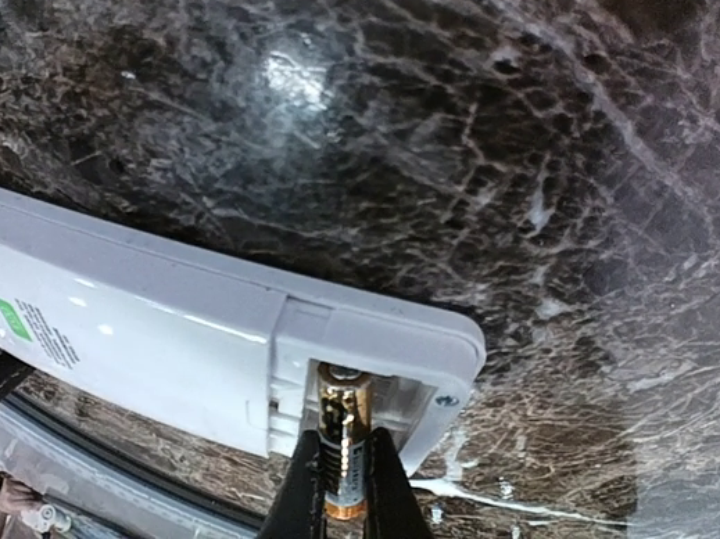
Input: On screen, is the remote @ 149,338 positioned down or up compared with the gold-and-black battery @ 344,463? Format: JSON
Output: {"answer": "up"}
Input: Going by the photo, to move the remote @ 149,338 to where the gold-and-black battery @ 344,463 is, would you go right or left? Format: JSON
Output: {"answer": "right"}
